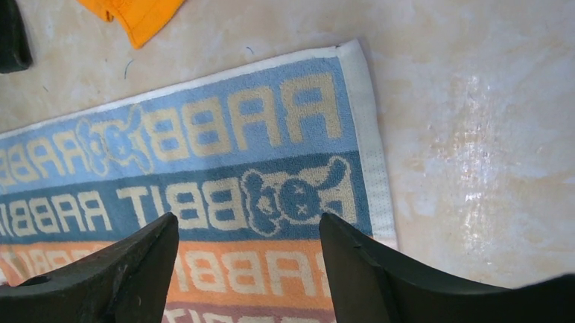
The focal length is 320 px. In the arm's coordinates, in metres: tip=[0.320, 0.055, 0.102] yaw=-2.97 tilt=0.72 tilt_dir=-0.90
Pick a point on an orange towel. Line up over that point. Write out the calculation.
Orange towel: at (144, 12)
Where the gripper would land: (301, 175)
Error right in the picture ~ -0.117 m
Error up in the picture ~ 0.114 m
Picture right, in the arm's axes = (cos(yaw), sin(yaw)) = (cos(-2.97), sin(-2.97)) = (-0.985, -0.171)
Picture up, in the arm's axes = (-sin(yaw), cos(yaw)) = (0.171, -0.985)
Move = error right * picture right + error up * picture up = -0.117 * (-0.985, -0.171) + 0.114 * (0.171, -0.985) = (0.135, -0.092) m
Goal = tip + move = (0.320, 0.055) + (0.135, -0.092) = (0.455, -0.037) m
Distance to move = sqrt(0.135**2 + (-0.092)**2) = 0.163 m
Lined up to begin with (within 0.02 m)? 0.163 >= 0.02, so no
